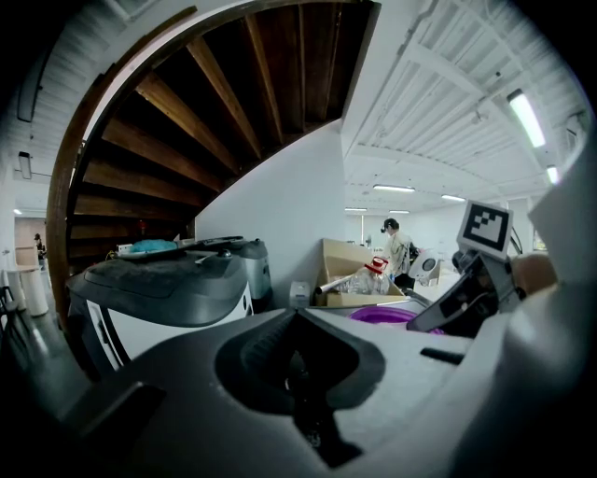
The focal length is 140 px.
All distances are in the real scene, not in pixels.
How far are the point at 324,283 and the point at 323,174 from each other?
111.1 cm

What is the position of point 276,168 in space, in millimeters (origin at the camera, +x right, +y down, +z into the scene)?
(-200, -740, 1377)

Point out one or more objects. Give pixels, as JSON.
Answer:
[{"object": "curved wooden staircase", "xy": [187, 121]}]

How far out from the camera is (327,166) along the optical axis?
140.8 centimetres

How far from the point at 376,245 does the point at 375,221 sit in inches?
40.37

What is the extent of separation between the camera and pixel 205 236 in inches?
57.78

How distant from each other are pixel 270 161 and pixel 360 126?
1.111 meters

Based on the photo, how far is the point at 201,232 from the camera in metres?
1.465

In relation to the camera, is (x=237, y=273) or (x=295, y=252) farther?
(x=295, y=252)

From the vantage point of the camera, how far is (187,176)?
89.1 centimetres

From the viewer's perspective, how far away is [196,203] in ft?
4.218

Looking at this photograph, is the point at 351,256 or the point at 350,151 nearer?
the point at 351,256

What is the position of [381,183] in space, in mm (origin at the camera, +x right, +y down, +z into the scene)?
(2317, -1512, 3339)

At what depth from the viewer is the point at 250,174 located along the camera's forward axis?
1378 millimetres

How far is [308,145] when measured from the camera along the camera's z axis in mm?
1365

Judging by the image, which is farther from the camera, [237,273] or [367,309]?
[237,273]

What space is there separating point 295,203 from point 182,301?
131.4 centimetres

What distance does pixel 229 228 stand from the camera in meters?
1.446
